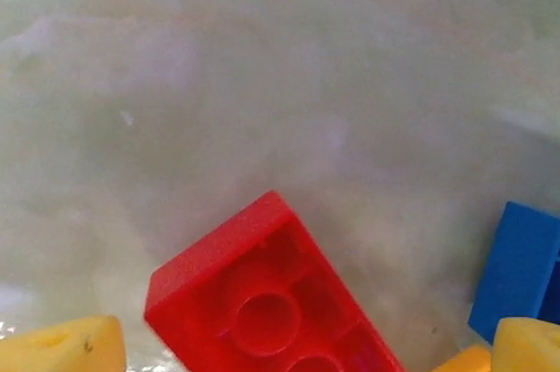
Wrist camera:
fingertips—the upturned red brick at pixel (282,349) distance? Approx. 0.8 cm
